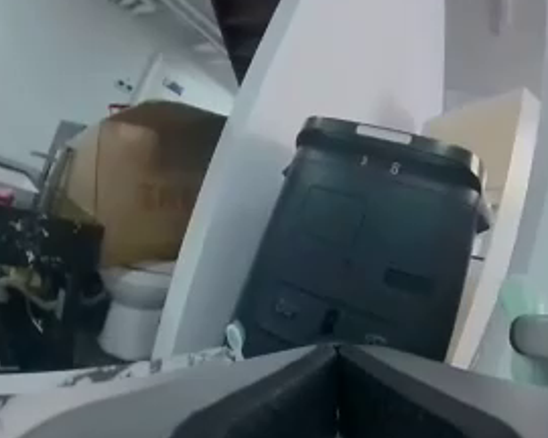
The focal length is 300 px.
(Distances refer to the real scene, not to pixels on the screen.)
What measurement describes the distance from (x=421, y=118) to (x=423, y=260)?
2.421 m

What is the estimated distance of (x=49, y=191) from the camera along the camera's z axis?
3.673 ft

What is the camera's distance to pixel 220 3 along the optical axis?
2.305 metres

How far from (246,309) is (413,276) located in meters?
0.447

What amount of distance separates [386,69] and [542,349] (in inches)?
74.58

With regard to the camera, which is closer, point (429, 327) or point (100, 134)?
point (429, 327)

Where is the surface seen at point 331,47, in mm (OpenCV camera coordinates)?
(222, -715, 1140)

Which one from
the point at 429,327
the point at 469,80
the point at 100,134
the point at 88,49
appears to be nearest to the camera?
the point at 429,327

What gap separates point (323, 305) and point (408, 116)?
2074 mm

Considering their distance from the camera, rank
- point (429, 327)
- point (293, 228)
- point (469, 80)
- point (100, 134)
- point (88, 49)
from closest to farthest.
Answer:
point (429, 327), point (293, 228), point (100, 134), point (88, 49), point (469, 80)

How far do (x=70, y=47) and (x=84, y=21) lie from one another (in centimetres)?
32.1

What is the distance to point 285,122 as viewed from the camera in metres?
1.062

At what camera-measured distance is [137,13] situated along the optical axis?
3061mm

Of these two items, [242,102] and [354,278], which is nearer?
[354,278]

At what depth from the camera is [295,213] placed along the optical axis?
0.804 m

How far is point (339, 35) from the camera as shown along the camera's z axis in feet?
3.811

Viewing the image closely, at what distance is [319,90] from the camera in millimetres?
1166

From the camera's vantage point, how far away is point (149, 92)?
3.602 m

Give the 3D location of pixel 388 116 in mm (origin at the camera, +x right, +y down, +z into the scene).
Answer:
(743, -679, 1842)

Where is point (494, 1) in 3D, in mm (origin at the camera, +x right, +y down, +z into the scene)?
(2712, -2811, 2694)

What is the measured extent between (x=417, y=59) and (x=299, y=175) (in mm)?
2029

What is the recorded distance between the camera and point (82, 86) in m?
2.938

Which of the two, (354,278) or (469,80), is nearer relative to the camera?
(354,278)
